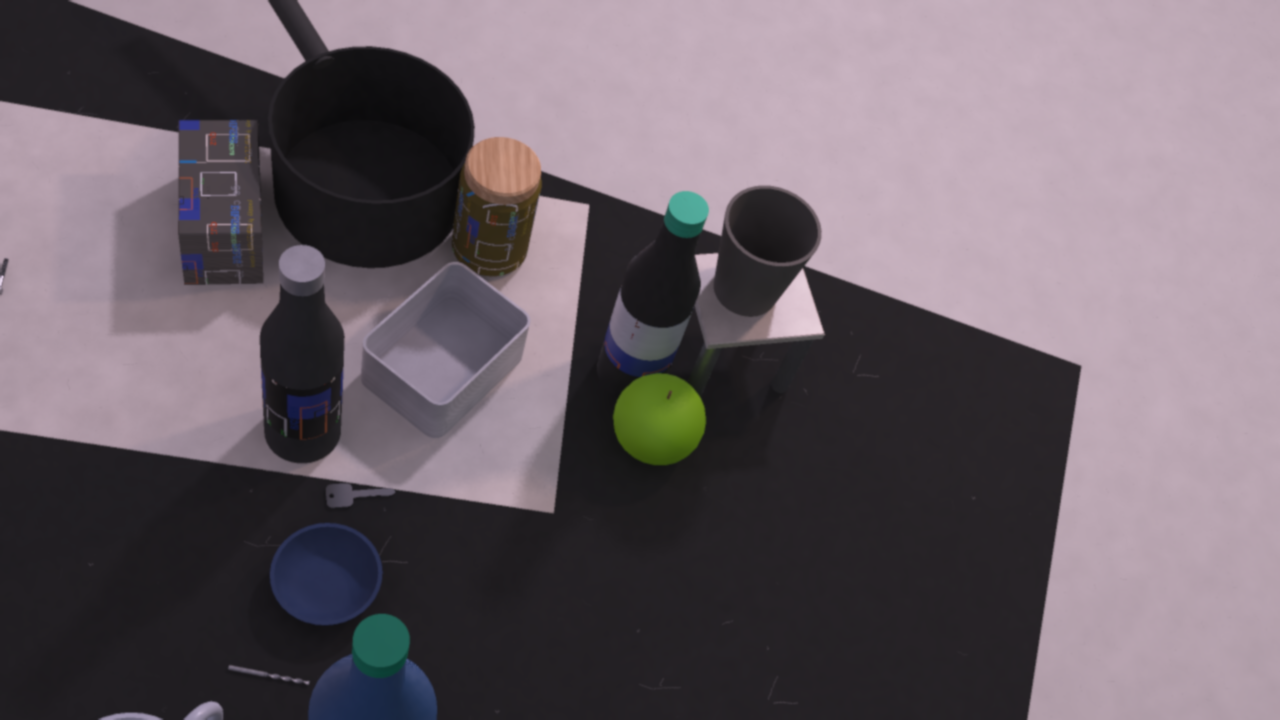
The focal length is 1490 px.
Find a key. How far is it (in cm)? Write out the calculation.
Pixel: (348, 495)
Endpoints: (326, 497), (394, 491)
Apparent size = sqrt((394 - 326)^2 + (497 - 491)^2) = 68 px
True size ≈ 5.2 cm
Depth = focal length * true size / apparent size = 1490 * 5.2 / 68 = 113.9 cm
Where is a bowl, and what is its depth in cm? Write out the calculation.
Pixel: (326, 574)
Endpoints: (270, 574), (381, 574)
Apparent size = 381 - 270 = 111 px
True size ≈ 8.1 cm
Depth = focal length * true size / apparent size = 1490 * 8.1 / 111 = 108.7 cm
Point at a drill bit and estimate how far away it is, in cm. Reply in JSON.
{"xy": [265, 674], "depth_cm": 108.0}
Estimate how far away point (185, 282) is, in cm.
123.6
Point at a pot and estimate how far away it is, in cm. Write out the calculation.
Pixel: (365, 149)
Endpoints: (371, 46), (371, 267)
Apparent size = 267 - 46 = 221 px
True size ≈ 19.4 cm
Depth = focal length * true size / apparent size = 1490 * 19.4 / 221 = 130.8 cm
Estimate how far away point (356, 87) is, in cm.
132.4
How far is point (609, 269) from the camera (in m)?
1.331
